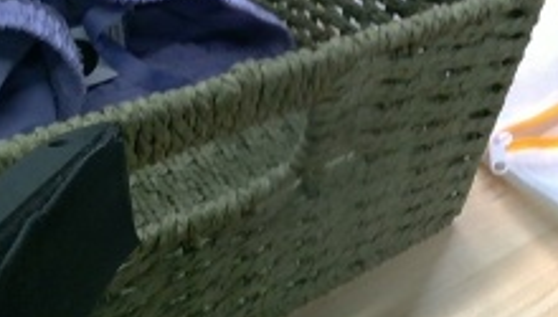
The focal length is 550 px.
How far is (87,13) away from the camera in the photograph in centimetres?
24.0

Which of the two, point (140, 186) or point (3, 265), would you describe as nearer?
point (3, 265)

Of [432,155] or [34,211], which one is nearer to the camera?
[34,211]

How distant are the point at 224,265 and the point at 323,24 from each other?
0.497 feet

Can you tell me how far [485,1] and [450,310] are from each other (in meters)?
0.13

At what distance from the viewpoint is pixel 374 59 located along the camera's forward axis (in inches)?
5.54

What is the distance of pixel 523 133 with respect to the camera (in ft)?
0.95

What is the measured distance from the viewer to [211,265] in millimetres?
172

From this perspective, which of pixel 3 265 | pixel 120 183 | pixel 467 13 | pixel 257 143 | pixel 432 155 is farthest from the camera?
pixel 257 143

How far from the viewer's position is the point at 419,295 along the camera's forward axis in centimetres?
22.8

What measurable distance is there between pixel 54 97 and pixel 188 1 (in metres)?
0.09

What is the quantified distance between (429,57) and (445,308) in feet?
0.38

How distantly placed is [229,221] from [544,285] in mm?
150

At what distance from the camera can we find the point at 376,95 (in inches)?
6.03

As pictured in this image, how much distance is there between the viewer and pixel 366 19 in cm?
24.5

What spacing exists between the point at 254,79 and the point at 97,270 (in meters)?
0.06

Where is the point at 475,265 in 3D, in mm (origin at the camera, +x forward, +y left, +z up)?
(238, -86, -46)

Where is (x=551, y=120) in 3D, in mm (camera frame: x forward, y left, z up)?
(301, -156, 21)

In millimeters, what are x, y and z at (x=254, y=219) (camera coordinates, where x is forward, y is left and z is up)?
(170, 7, -18)

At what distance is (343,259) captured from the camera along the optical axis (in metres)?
0.21

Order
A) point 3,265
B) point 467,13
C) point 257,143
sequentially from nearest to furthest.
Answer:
point 3,265
point 467,13
point 257,143

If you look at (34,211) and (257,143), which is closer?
(34,211)

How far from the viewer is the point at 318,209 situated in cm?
18.3
